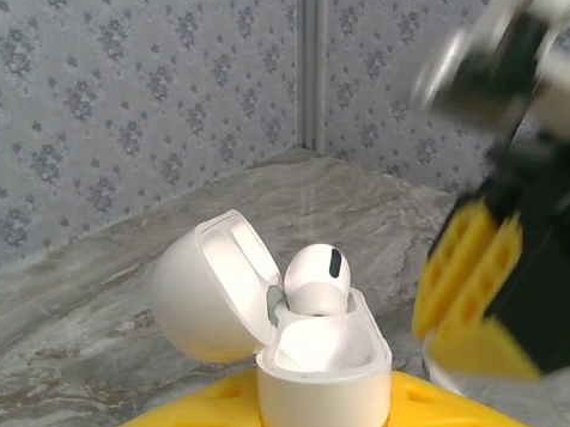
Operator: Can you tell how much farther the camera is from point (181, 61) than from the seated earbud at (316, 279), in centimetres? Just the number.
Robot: 60.7
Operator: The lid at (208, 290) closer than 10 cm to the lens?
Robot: yes
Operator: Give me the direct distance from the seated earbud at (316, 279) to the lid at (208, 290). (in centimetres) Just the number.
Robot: 2.6
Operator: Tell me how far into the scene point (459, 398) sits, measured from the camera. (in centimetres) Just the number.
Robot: 7.3
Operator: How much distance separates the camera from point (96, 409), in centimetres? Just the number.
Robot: 38.7
